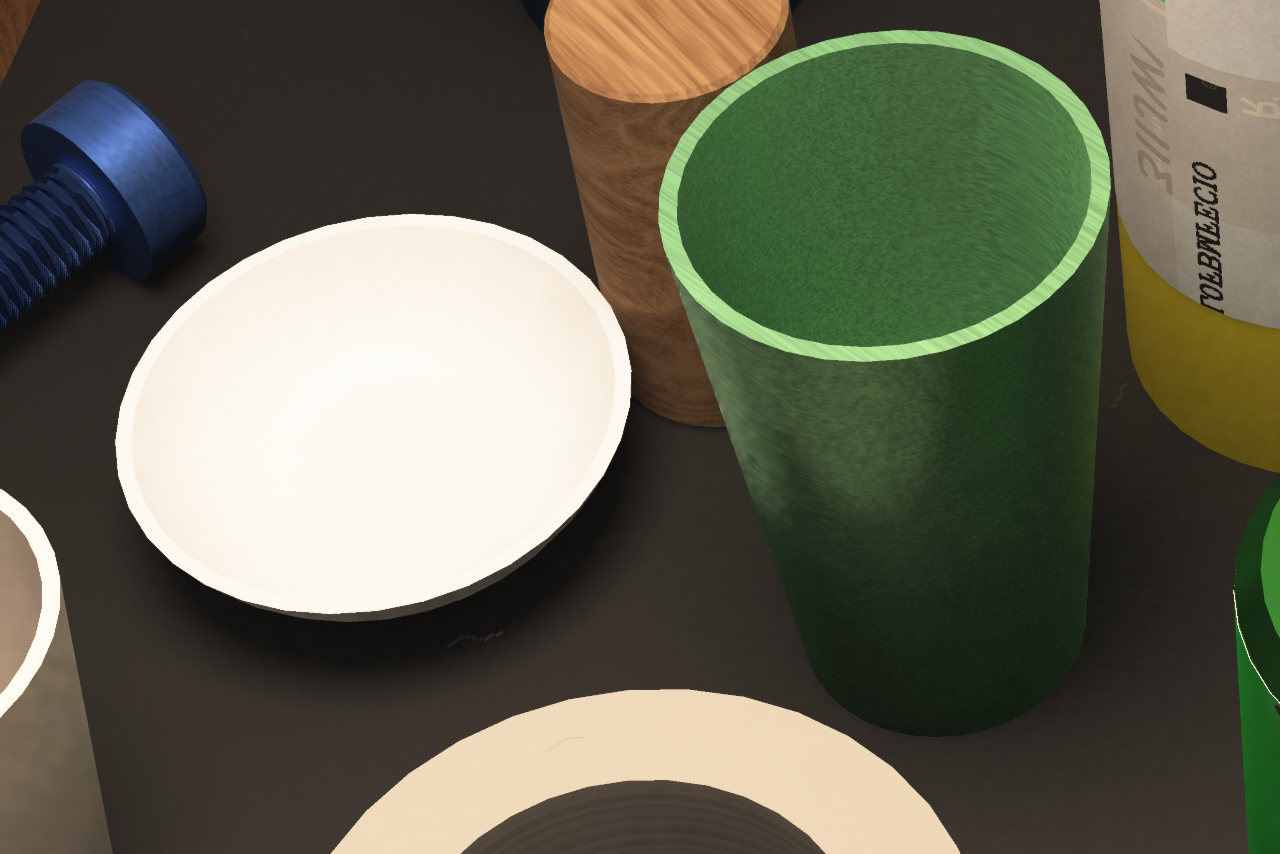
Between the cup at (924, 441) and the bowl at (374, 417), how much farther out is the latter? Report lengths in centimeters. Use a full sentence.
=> Behind the cup at (924, 441), at a greater camera distance, sits the bowl at (374, 417), by 13.6 centimeters.
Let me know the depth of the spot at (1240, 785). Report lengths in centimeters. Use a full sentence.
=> Looking through the camera, the spot at (1240, 785) is about 73.4 centimeters away.
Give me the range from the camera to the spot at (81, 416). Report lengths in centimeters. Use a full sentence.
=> The estimated depth of the spot at (81, 416) from the camera is 82.8 centimeters.
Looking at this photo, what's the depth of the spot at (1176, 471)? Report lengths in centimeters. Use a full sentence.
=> The distance from the camera to the spot at (1176, 471) is 78.1 centimeters.
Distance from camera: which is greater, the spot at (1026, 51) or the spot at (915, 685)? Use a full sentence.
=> Of the two, the spot at (1026, 51) and the spot at (915, 685), the farther is the spot at (1026, 51).
